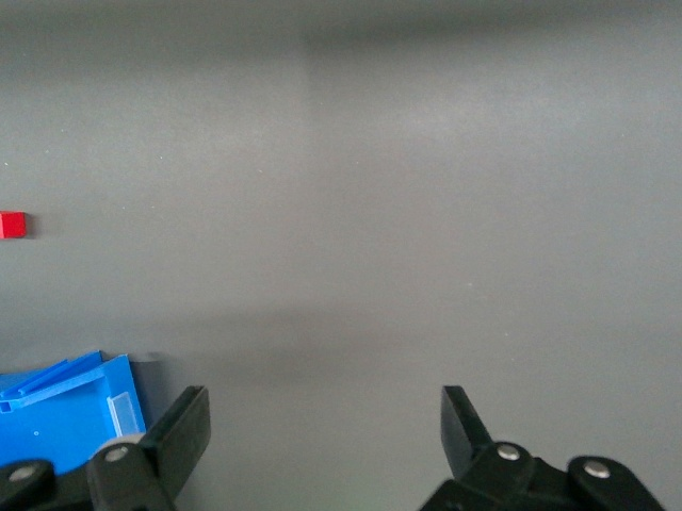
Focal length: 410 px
Prompt: Report the depth value at the surface at (117, 111).
A) 56 centimetres B) 34 centimetres
Response: A

Prompt: What distance is there between the surface at (581, 267) and the surface at (241, 38)?
A) 36 centimetres B) 53 centimetres
Response: B

Prompt: What's the length of the vector from the surface at (450, 307) to the surface at (117, 111)?
A) 53 centimetres B) 103 centimetres
Response: A

Prompt: The surface at (35, 332) — depth?
A) 100 centimetres B) 39 centimetres C) 62 centimetres D) 24 centimetres
Response: C

